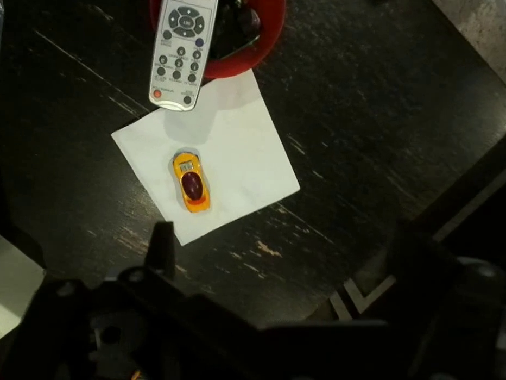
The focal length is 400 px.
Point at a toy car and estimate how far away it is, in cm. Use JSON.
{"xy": [198, 205], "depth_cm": 46.2}
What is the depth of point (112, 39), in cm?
39.4
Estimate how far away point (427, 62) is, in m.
0.430
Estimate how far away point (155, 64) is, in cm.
34.8
